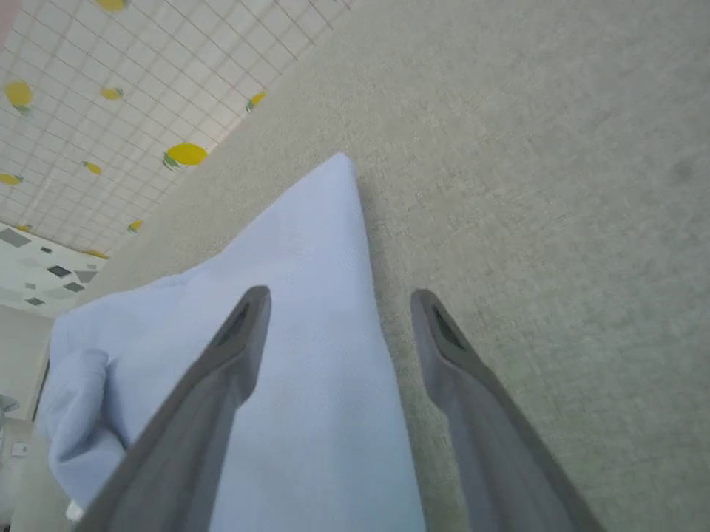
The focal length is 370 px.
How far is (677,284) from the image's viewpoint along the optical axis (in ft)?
0.35

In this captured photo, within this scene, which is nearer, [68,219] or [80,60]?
[80,60]

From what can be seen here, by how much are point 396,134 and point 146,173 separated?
0.98 metres

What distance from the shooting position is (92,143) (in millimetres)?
856

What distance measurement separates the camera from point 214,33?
2.355 ft

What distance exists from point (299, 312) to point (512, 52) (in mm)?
156

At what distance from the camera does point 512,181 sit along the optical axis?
14.6 centimetres

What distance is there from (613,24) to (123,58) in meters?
0.89

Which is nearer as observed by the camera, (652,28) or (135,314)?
(652,28)

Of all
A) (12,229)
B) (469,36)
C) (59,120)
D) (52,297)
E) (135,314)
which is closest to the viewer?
(469,36)

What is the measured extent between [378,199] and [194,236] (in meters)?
0.20

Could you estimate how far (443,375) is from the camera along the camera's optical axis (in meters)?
0.08

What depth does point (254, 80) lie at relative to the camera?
809 millimetres

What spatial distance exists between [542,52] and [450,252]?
0.10 meters

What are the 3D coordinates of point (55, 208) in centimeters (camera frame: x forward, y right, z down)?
(99.7, -87.8, -16.8)

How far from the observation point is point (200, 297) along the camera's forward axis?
217mm

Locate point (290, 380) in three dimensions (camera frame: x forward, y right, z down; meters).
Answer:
(0.150, -0.027, 0.048)

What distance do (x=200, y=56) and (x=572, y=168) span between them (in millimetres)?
842

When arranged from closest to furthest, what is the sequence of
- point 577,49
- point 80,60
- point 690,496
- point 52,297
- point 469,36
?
point 690,496, point 577,49, point 469,36, point 80,60, point 52,297

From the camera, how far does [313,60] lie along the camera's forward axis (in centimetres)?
31.7

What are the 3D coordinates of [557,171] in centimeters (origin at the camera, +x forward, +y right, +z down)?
(13.8, 7.4, -3.4)

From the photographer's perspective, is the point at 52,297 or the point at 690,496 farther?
the point at 52,297

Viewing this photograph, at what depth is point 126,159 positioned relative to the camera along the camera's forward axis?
912 millimetres
